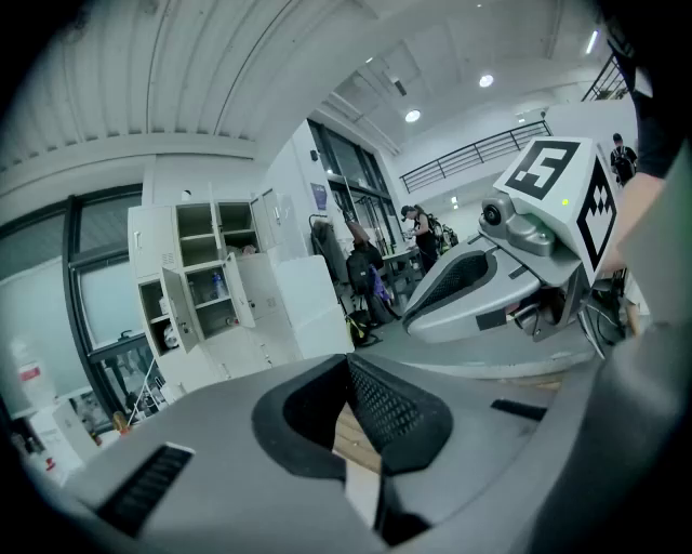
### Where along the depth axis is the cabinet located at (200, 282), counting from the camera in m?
1.01 meters

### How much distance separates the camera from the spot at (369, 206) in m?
4.17 meters

